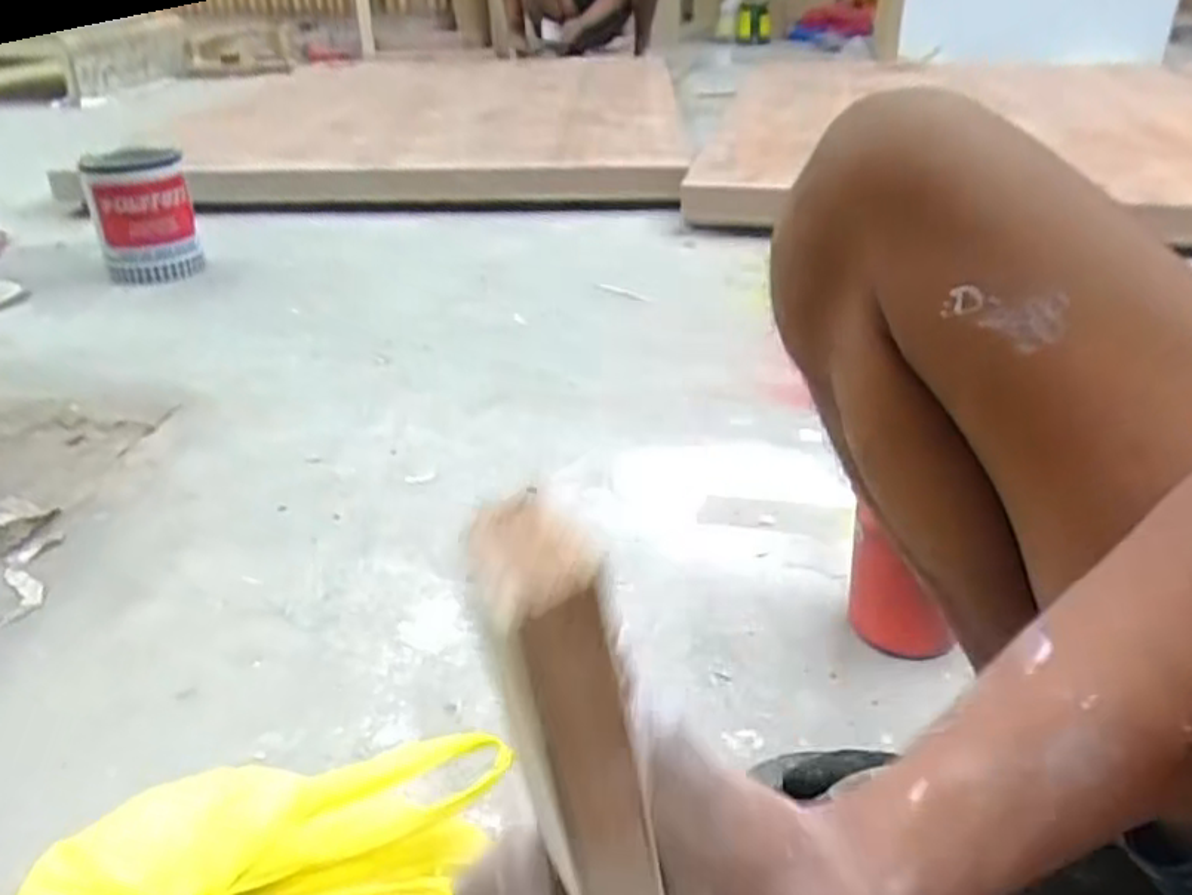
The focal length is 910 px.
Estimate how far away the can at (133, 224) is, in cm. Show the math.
Edge pixels: (127, 147), (158, 283)
Physical size ≈ 24.4 cm
Size in the image = √((158 − 127)² + (283 − 147)²) = 139 px
Depth = focal length × physical size ÷ size in the image = 910 × 24.4 ÷ 139 = 159.7 cm
